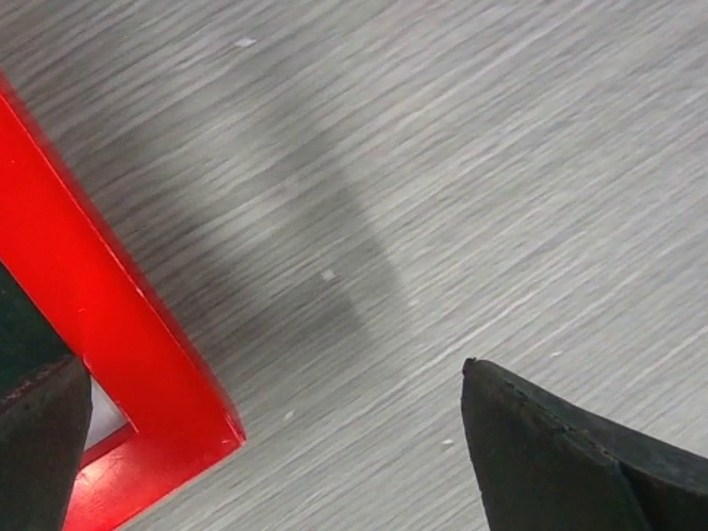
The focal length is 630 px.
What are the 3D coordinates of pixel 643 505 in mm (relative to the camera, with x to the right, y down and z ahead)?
(34, 29, 78)

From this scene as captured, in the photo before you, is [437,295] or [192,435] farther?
[437,295]

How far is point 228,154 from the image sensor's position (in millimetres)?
153

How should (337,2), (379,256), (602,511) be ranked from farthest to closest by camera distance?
1. (379,256)
2. (337,2)
3. (602,511)

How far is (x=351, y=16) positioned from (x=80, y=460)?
0.405 feet

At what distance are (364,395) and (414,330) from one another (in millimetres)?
24

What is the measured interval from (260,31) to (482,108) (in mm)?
63

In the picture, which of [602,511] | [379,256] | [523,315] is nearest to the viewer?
[602,511]

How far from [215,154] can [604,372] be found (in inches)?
5.72

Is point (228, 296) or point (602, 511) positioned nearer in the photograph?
point (602, 511)

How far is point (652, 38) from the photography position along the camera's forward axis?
0.187 meters

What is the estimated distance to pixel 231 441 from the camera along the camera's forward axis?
14.5 cm

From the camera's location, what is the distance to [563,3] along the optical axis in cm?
17.5

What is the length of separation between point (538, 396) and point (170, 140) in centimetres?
9.9

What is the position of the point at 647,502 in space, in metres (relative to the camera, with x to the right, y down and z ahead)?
(0.034, 0.028, 0.077)

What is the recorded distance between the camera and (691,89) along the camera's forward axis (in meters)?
0.196

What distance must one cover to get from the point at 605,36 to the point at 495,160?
45 millimetres

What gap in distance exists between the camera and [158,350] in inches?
5.31

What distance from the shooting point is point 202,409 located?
14.1 cm

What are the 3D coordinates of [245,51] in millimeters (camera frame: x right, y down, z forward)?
(-26, -51, 149)

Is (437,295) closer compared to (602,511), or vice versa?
(602,511)

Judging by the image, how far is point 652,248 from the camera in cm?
20.7

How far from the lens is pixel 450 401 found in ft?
0.643
